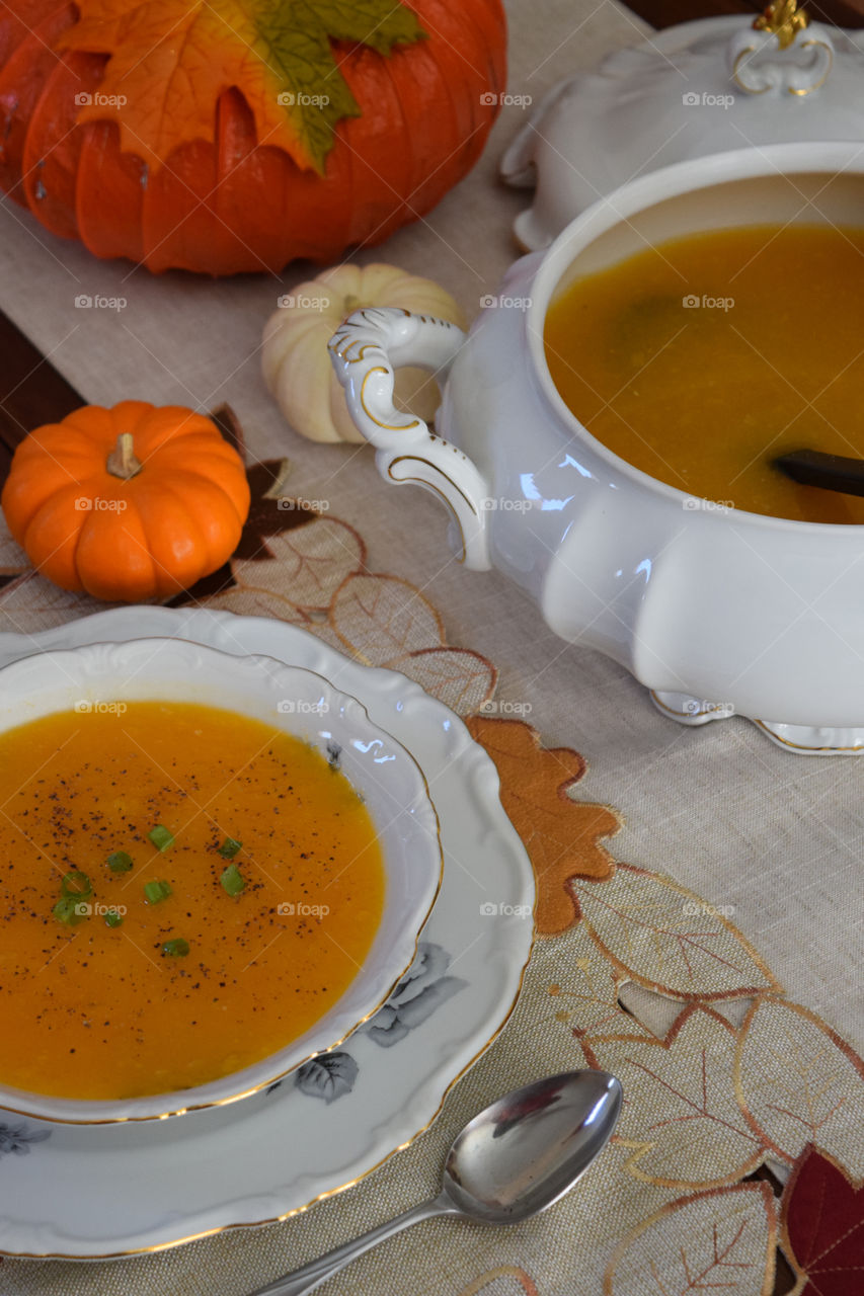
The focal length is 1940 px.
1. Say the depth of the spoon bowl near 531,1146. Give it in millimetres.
About 549 mm.
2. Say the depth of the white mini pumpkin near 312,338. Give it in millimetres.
About 744 mm.
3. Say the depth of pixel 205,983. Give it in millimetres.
About 552 mm.
